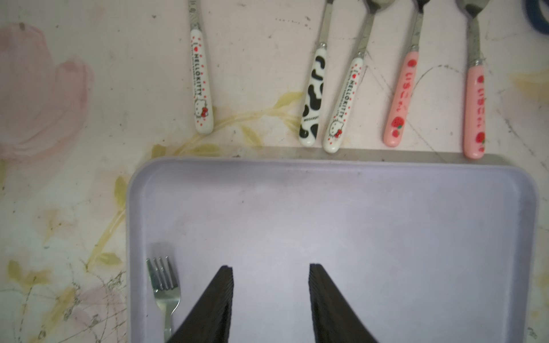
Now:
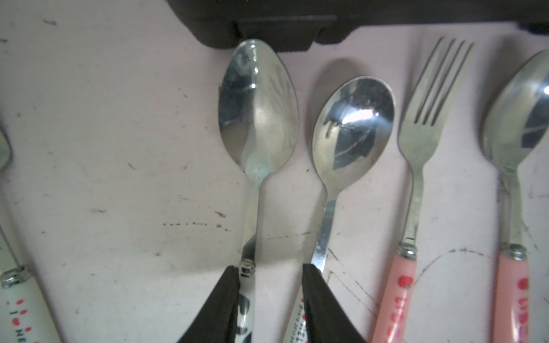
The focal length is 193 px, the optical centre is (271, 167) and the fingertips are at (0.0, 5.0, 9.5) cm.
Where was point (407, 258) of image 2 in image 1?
[413, 49]
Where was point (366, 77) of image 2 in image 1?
out of view
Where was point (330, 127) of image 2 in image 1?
out of view
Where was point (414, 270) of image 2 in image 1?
[417, 58]
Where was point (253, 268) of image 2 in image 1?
[325, 48]
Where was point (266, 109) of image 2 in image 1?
out of view
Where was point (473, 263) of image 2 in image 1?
[452, 76]
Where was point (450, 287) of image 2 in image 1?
[438, 90]
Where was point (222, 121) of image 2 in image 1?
out of view
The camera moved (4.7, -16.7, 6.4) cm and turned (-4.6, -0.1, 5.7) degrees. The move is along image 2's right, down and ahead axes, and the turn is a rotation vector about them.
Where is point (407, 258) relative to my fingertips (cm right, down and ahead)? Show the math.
Match in image 1: (413, 49)
Lens distortion: small
Without the rotation = (413, 49) rotated by (4.6, 0.1, -5.7) degrees = (408, 12)
Parallax in y = 12 − 258 = -246 px
Pixels from centre = 12 − 167 = -155 px
Depth = (focal length × move down − pixels from centre × move ahead) ÷ parallax = (193 × (-16.7) − (-155) × 6.4) ÷ (-246) = (-3223.1 − (-992)) ÷ (-246) = -2231.1 ÷ (-246) = 9.1 cm
Right of the camera ≈ 6.4 cm
Down from the camera ≈ 4.0 cm
From the fingertips = (right, down, depth) − fingertips = (6.4, 4.0, 9.1) − (0.0, 5.0, 9.5) = (6.4, -1.0, -0.4) cm
Would closing now pinch that exact spot? no
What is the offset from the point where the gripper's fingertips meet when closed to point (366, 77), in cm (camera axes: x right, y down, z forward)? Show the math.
Match in image 1: out of view, so can't triangulate
Estimated depth ≈ 8.2 cm
Right of the camera ≈ 4.0 cm
Down from the camera ≈ -3.6 cm
From the fingertips = (right, down, depth) − fingertips = (4.0, -3.6, 8.2) − (0.0, 5.0, 9.5) = (4.0, -8.6, -1.3) cm
Would closing now pinch that exact spot? no
